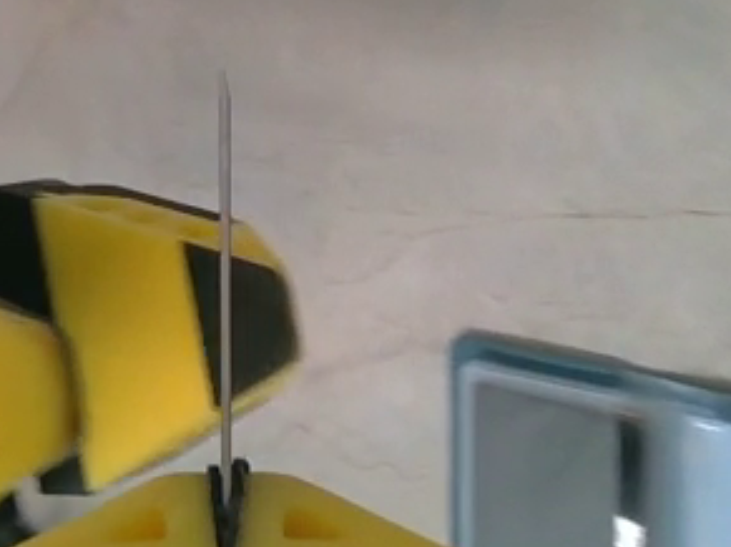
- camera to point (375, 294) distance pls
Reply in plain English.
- Depth: 34.4 centimetres.
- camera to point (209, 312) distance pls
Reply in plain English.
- Depth: 16.3 centimetres.
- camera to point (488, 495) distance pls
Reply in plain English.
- Depth: 31.2 centimetres.
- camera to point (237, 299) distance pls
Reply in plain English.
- Depth: 15.7 centimetres.
